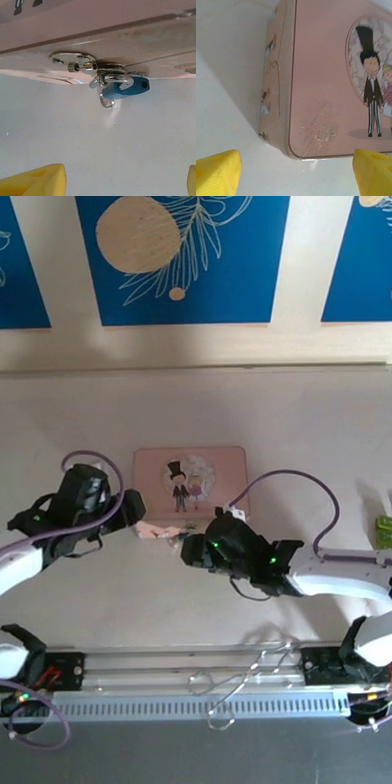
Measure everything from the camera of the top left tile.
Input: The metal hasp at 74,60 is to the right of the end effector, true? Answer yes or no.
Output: No.
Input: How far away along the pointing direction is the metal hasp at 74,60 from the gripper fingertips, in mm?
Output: 16 millimetres.
